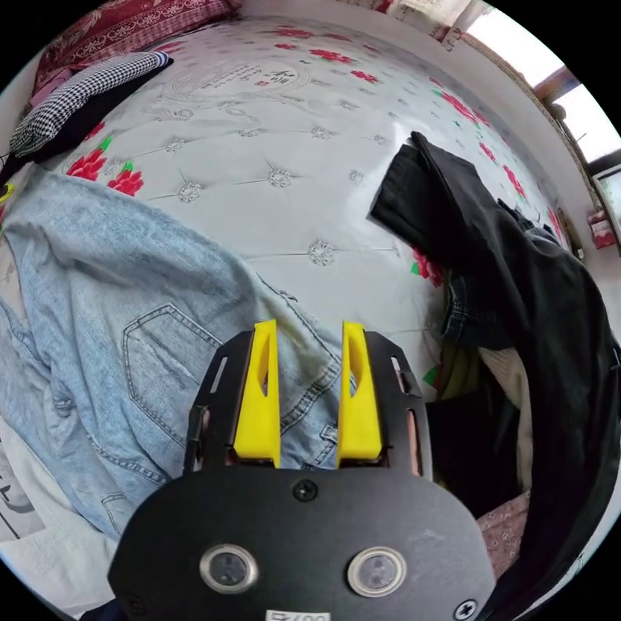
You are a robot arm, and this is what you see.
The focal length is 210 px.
<question>Which of these two is further from the camera: the back pocket seen at [177, 358], the spot at pixel [437, 233]?</question>
<answer>spot at pixel [437, 233]</answer>
<question>How much more distant from the viewpoint is the spot at pixel [238, 171] than the spot at pixel [220, 411], in meters? Number only.</question>
<answer>0.126</answer>
<question>Tell me the distance from the viewpoint to the spot at pixel [298, 294]. Answer in meters. Number only.</question>
<answer>0.181</answer>
<question>Let me check the distance from the spot at pixel [405, 314] to the spot at pixel [298, 294]. Answer in meters. Number only.</question>
<answer>0.110</answer>
